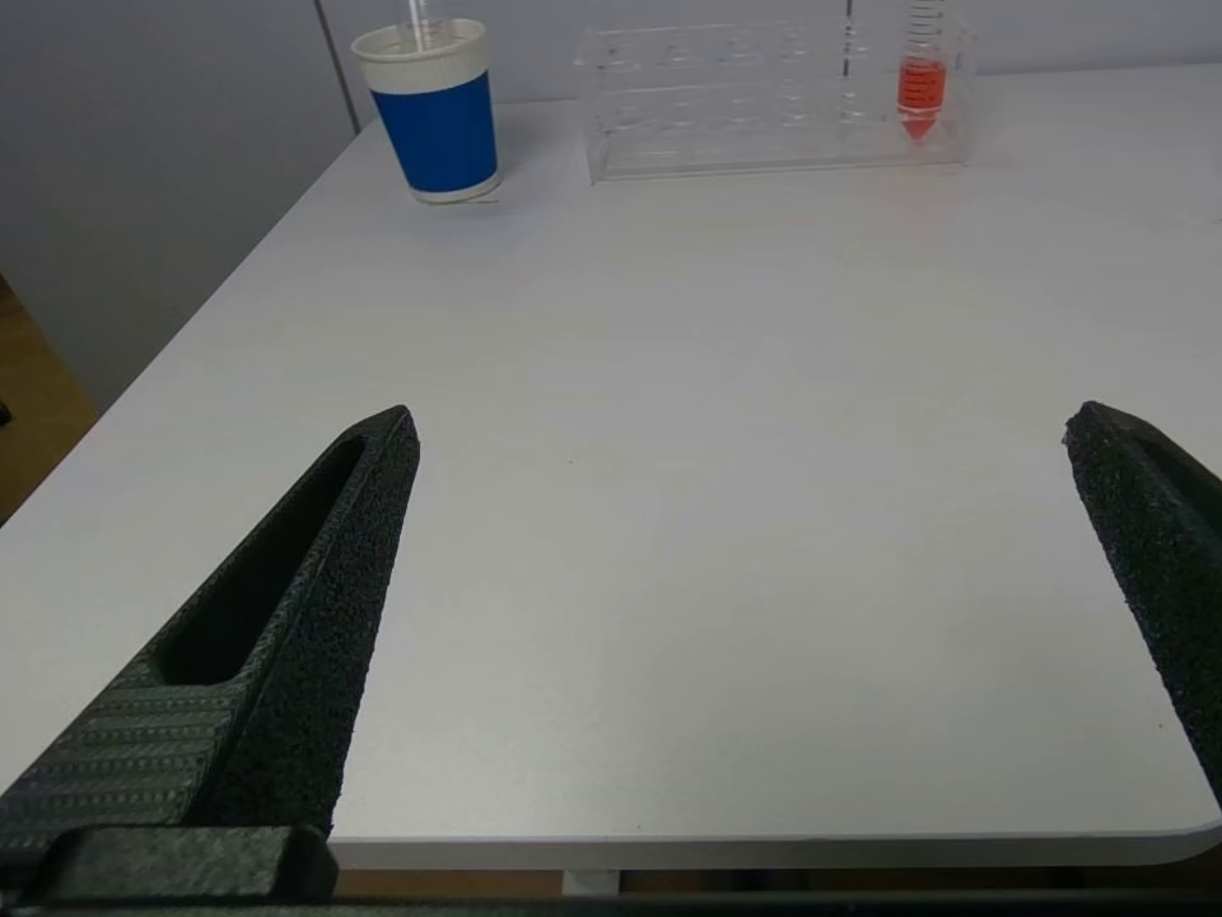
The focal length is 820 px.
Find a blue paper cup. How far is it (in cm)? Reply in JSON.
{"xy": [429, 78], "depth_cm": 46.5}
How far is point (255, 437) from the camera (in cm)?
35.0
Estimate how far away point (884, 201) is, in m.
0.47
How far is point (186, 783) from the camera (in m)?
0.06
